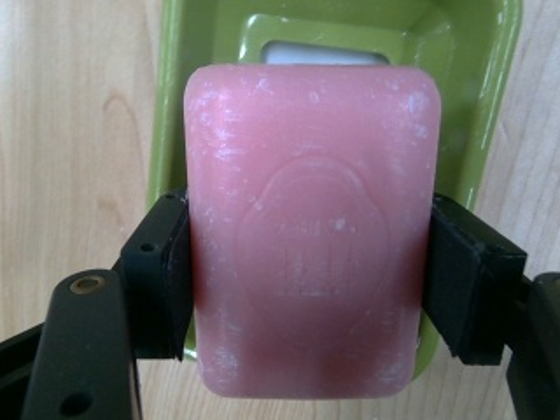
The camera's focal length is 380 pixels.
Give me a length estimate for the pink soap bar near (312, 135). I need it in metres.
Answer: Roughly 0.072 m
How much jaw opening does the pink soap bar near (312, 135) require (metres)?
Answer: Roughly 0.050 m
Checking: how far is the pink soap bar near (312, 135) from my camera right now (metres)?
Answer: Roughly 0.072 m
